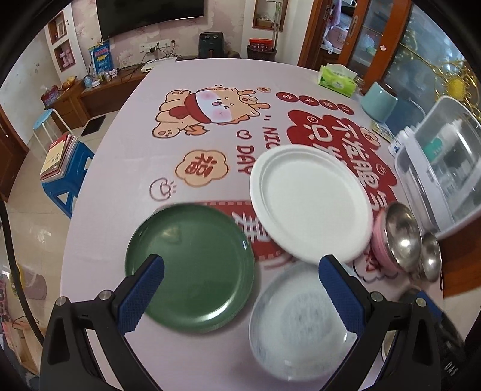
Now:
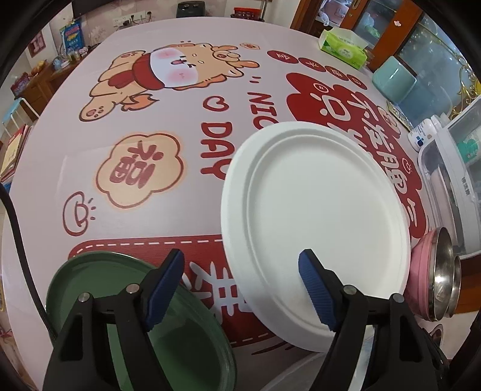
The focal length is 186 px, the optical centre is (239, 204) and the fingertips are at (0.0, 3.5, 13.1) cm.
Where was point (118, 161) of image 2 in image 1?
[189, 163]
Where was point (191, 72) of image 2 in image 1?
[227, 112]
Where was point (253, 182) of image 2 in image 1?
[264, 175]
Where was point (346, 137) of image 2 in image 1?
[324, 152]
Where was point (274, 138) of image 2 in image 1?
[276, 153]
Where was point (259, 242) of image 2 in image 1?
[268, 203]
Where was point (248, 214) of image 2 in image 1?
[262, 190]
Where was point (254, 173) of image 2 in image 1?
[265, 171]
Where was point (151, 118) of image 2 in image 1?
[206, 141]
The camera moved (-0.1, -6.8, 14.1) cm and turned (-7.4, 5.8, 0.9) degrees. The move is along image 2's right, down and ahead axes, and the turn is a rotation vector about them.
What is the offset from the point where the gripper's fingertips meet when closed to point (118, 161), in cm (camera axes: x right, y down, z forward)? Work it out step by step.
Same point in image 1: (189, 163)
Lens distortion: too large to triangulate
Depth by eye ~ 15.1 cm
Right of the camera ~ -11.9 cm
Down from the camera ~ -4.3 cm
Offset = (right, down, depth) - fingertips = (-11.9, -4.3, 15.1) - (0.0, 3.5, 13.1) = (-11.9, -7.8, 2.0) cm
Between the fingers? no
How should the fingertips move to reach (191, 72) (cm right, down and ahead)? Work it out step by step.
Same point in image 1: (227, 112)
Lens distortion: too large to triangulate
Depth by eye ~ 20.9 cm
Right of the camera ~ -6.9 cm
Down from the camera ~ -18.8 cm
Offset = (right, down, depth) - fingertips = (-6.9, -18.8, 20.9) - (0.0, 3.5, 13.1) = (-6.9, -22.3, 7.8) cm
Between the fingers? no
